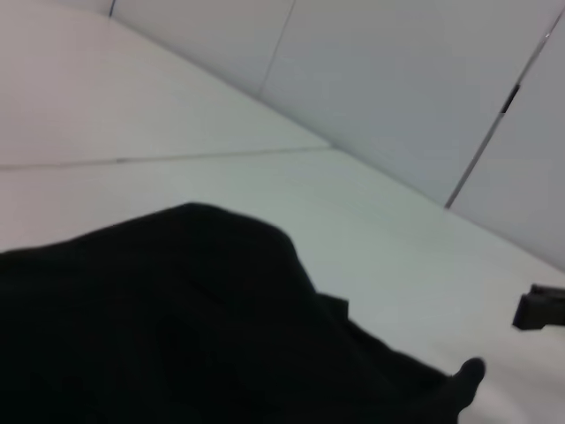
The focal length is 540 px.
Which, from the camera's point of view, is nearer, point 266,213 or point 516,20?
point 266,213

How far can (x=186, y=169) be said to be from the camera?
0.52 m

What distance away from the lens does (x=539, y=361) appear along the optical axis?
1.468 feet

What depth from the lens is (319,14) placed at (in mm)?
839

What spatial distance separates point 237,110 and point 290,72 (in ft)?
0.44

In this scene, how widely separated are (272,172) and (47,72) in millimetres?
275

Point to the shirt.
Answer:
(160,319)

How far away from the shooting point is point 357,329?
361 mm

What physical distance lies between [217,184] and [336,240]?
127 millimetres

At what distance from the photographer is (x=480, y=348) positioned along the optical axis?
1.399ft

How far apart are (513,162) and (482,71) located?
130 millimetres

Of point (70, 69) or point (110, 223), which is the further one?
point (70, 69)

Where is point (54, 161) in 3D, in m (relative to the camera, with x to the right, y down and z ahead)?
(-0.174, -0.043, 0.424)

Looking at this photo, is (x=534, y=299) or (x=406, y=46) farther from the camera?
(x=406, y=46)

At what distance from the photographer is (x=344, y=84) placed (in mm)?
836

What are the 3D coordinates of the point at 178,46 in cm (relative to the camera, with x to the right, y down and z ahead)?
(-17.8, -30.9, 98.7)

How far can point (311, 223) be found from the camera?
0.52 meters

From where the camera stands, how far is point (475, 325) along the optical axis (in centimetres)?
46.2
